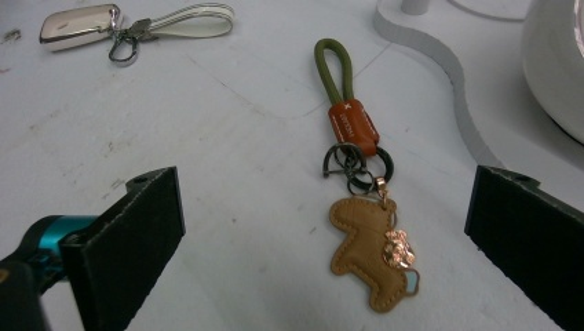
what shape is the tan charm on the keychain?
It's shaped like a small horse or similar four-legged animal.
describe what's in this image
Two black gripper fingers are open over a scuffed white surface with a keychain between them, another set of keys at the upper left, and white objects at the upper right.
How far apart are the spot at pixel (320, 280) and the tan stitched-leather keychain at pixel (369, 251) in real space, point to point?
2.8 centimetres
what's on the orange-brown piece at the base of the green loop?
small pale printed lettering
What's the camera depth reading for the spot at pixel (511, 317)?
13.1 centimetres
